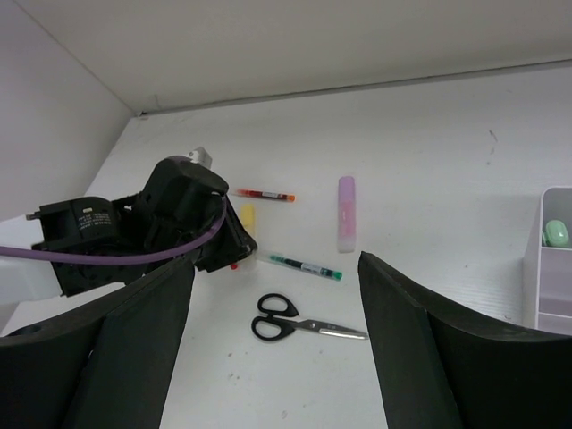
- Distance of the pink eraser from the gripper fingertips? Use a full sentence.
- The straight-line distance between the gripper tips and the pink eraser is 0.394 meters.
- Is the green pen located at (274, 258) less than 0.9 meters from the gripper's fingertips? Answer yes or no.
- yes
